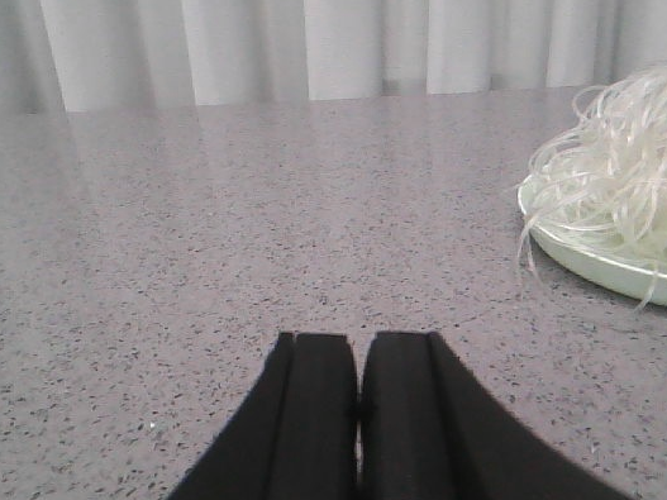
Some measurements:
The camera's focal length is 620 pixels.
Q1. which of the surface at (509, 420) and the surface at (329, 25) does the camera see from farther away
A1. surface at (329, 25)

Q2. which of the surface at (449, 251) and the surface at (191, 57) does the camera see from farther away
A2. surface at (191, 57)

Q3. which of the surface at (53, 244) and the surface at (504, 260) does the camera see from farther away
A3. surface at (53, 244)

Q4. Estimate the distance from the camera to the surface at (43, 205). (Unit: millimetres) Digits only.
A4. 459

